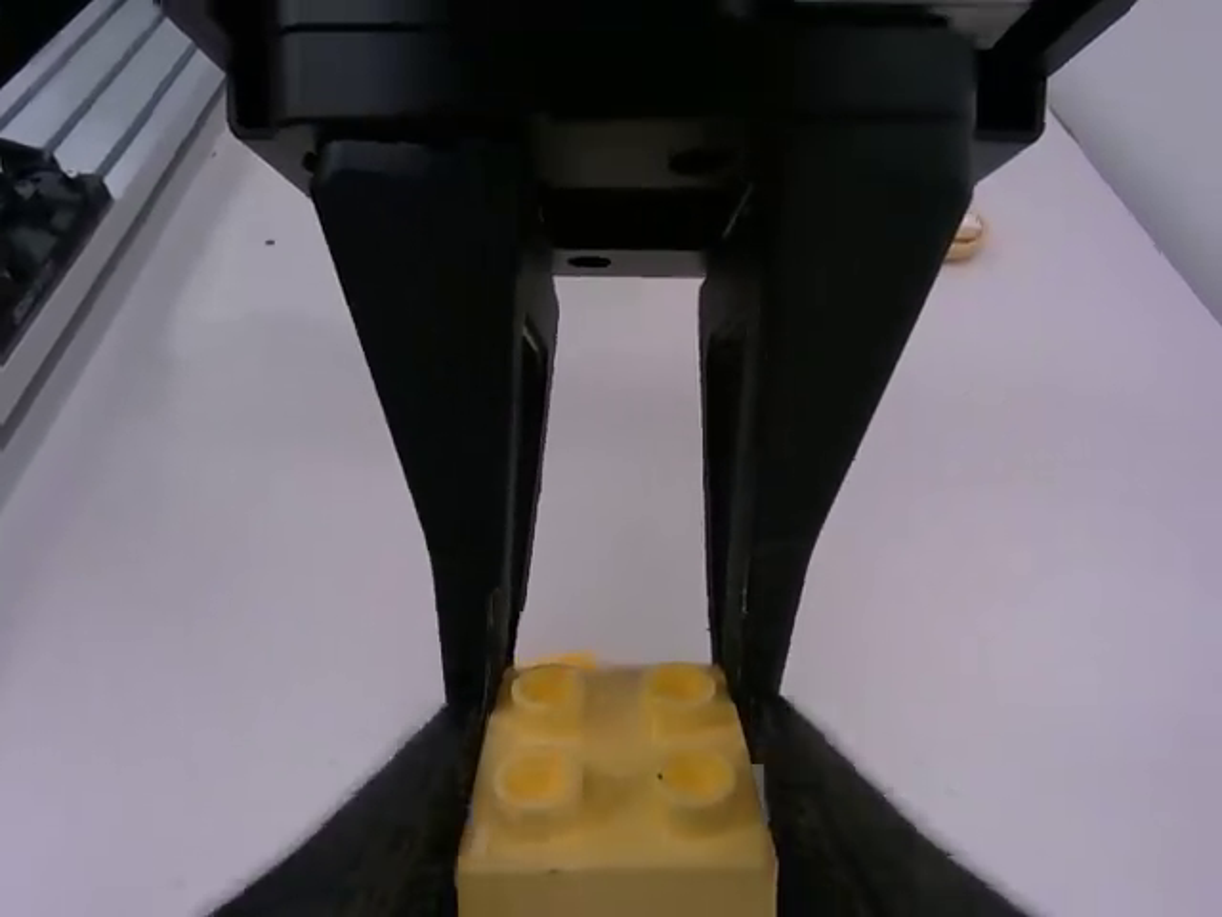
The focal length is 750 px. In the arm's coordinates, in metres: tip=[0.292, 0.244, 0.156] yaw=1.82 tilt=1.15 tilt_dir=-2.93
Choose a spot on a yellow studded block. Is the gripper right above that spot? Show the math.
Yellow studded block: at (617, 803)
Going straight down, the gripper lands at: (618, 742)
Offset right in the image: about -0.001 m
Offset up in the image: about -0.011 m
Image right, in the arm's axes = (cos(yaw), sin(yaw)) = (cos(1.82), sin(1.82)) = (-0.247, 0.969)
Image up, in the arm's axes = (-sin(yaw), cos(yaw)) = (-0.969, -0.247)
Move = offset right * image right + offset up * image up = -0.001 * (-0.247, 0.969) + (-0.011) * (-0.969, -0.247) = (0.011, 0.002) m
Target = tip + move = (0.292, 0.244) + (0.011, 0.002) = (0.303, 0.246) m
Distance to move = sqrt(0.011^2 + 0.002^2) = 0.011 m
Lined up (within 0.02 m)? 0.011 < 0.02, so yes
